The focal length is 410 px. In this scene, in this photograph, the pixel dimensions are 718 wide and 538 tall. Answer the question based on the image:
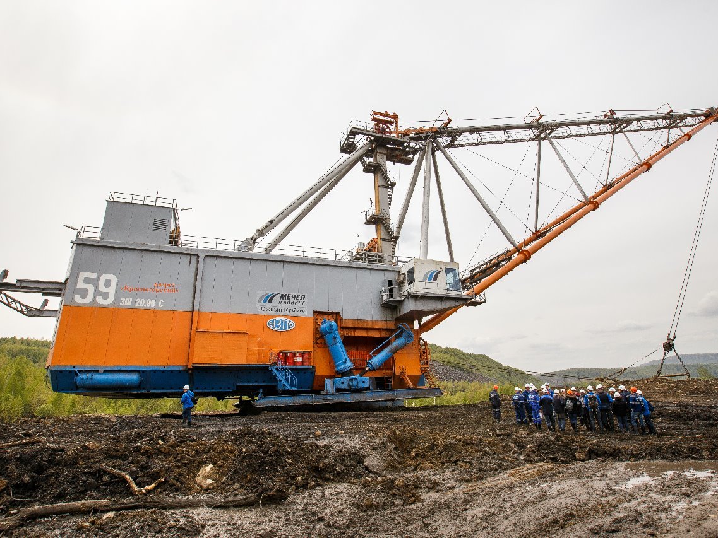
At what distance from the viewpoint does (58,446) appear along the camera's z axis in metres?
7.77

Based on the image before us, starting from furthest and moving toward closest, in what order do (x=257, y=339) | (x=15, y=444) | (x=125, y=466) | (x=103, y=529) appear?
(x=257, y=339) → (x=15, y=444) → (x=125, y=466) → (x=103, y=529)

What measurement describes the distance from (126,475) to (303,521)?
3.07 metres

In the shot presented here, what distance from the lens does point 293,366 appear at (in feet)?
55.7

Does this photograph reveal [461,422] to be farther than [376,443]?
Yes

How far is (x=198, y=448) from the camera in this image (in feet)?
25.3

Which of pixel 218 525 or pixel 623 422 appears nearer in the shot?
pixel 218 525

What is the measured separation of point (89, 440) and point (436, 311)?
1393 centimetres

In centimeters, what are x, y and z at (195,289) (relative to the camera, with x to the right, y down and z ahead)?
(-648, 83, 1652)

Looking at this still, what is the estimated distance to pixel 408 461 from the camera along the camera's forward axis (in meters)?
7.92

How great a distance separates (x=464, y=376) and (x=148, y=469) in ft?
200

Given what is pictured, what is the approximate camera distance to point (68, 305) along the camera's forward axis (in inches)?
587

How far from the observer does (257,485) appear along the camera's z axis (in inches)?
248

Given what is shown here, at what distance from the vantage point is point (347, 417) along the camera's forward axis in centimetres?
1440

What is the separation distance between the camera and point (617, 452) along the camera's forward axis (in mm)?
8392

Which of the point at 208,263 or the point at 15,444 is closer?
the point at 15,444

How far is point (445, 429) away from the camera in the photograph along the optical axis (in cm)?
1148

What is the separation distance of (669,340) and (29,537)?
84.4ft

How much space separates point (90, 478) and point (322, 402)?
34.1ft

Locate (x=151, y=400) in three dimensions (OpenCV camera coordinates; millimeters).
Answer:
(-13469, 8585, 27124)

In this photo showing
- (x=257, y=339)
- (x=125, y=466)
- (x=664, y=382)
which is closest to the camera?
(x=125, y=466)

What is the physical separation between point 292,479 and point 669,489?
567 centimetres

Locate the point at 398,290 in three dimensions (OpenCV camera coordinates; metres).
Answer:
(1.84, 1.01, 19.44)
